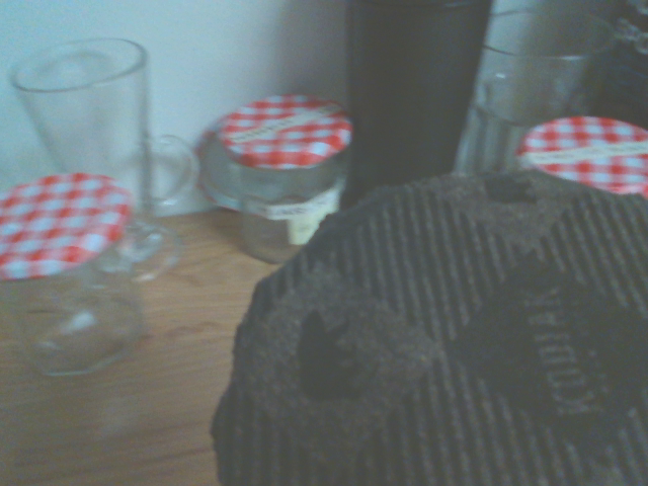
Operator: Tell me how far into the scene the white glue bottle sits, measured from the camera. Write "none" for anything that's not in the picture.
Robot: none
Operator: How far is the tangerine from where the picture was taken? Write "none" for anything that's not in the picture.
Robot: none
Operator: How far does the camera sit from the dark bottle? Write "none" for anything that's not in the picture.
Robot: about 35.4 cm
